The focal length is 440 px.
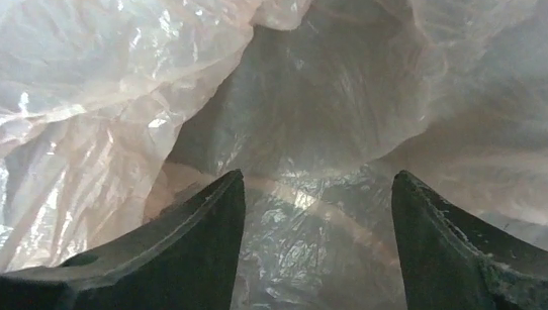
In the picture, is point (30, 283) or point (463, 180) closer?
point (30, 283)

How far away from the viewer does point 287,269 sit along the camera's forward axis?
0.162 meters

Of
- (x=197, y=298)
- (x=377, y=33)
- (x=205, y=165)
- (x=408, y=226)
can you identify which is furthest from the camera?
(x=205, y=165)

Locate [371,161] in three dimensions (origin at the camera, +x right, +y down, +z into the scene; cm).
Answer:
(3.5, 0.2, 15.3)

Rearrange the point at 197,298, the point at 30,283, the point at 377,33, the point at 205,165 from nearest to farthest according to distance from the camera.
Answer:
the point at 30,283
the point at 197,298
the point at 377,33
the point at 205,165

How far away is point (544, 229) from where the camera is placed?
12.7cm

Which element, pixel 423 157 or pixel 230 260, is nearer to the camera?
pixel 230 260

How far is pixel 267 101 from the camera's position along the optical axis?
0.511 feet

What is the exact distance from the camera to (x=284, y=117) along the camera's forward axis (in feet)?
0.516

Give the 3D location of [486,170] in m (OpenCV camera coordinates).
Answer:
(0.071, 0.005, 0.140)

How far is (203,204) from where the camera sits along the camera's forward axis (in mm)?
113

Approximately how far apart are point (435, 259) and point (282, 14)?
0.084 meters

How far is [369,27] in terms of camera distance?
0.458ft

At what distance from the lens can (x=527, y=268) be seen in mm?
64

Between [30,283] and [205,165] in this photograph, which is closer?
[30,283]

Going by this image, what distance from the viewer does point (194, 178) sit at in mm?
164

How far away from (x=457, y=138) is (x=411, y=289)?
0.178ft

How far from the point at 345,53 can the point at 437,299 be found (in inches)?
3.37

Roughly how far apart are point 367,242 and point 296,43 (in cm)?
7.4

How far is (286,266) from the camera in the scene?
0.532 feet

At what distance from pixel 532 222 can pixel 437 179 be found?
0.109ft

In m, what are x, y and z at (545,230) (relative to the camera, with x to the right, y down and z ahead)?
(0.083, 0.023, 0.127)
